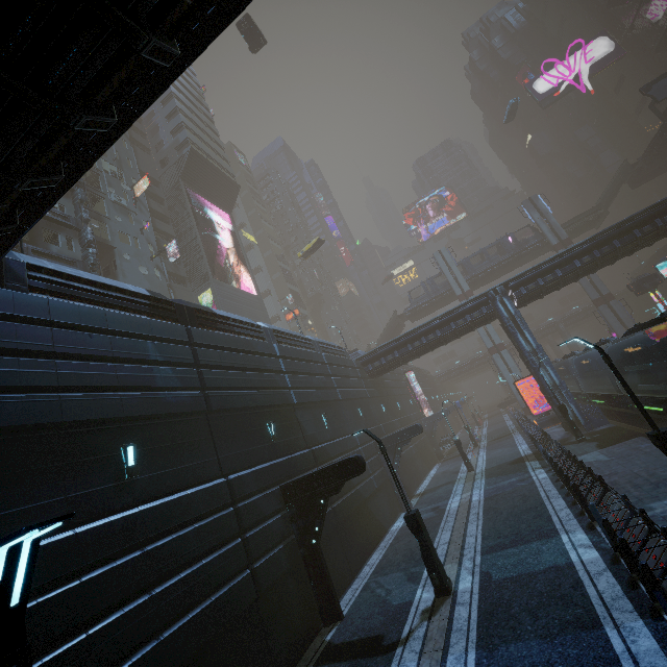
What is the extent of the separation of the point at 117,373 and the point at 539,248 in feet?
179

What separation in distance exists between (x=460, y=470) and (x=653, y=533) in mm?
21754

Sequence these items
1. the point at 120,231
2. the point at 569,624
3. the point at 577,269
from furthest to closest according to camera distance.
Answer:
1. the point at 120,231
2. the point at 577,269
3. the point at 569,624

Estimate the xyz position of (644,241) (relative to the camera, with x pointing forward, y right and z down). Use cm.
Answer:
(2380, 2220, -658)

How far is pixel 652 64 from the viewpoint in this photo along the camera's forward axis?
53.3m

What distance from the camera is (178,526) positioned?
9227 millimetres

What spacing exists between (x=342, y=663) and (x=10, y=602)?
33.5 ft

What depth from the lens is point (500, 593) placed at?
955cm

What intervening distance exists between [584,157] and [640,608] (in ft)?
324

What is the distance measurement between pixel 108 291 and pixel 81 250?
1744cm

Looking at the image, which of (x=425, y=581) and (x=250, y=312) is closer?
(x=425, y=581)

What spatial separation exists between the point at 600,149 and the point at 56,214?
317 ft

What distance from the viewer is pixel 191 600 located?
852 cm

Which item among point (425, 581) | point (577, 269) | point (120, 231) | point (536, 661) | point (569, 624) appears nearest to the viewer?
point (536, 661)

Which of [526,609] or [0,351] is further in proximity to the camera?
[526,609]

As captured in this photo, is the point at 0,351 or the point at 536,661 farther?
the point at 0,351

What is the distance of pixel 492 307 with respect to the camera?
26.8m

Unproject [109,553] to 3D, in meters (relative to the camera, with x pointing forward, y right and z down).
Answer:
(7.53, -5.05, 4.98)

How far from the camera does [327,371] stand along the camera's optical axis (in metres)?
23.3

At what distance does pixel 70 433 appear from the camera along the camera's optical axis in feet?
26.9

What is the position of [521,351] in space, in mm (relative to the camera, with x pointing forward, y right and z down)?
(27219, 15353, 1489)

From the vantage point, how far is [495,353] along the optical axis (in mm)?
47281

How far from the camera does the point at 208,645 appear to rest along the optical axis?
28.1 ft
